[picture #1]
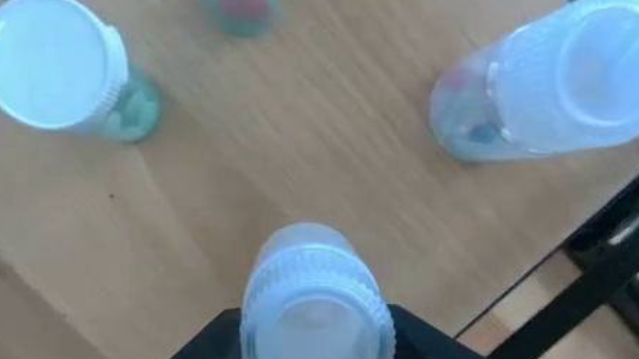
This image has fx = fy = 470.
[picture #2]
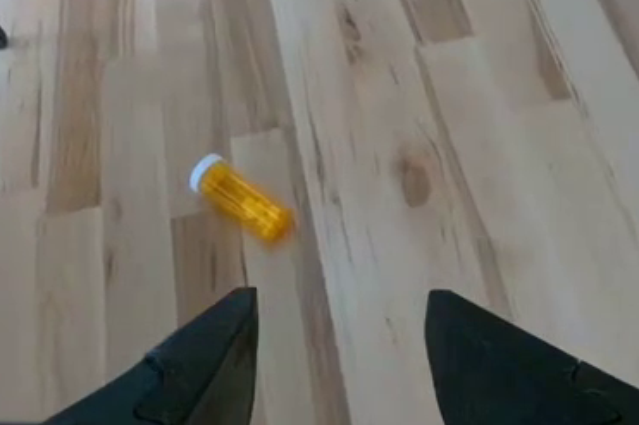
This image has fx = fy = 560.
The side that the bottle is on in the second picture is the left.
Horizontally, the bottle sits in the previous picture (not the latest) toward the right.
